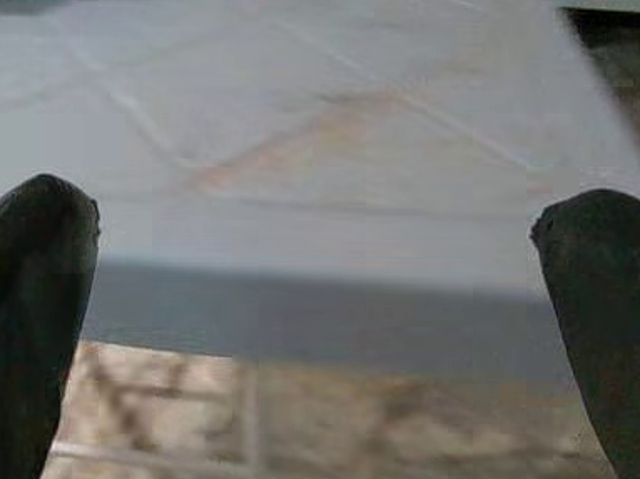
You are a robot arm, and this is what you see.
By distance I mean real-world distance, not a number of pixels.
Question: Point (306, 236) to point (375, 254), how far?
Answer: 2.6 cm

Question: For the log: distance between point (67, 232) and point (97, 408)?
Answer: 105.7 cm

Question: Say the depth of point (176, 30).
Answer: 39.5 cm

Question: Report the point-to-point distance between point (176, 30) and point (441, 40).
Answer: 15.8 cm

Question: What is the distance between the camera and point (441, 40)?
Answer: 40.1 cm

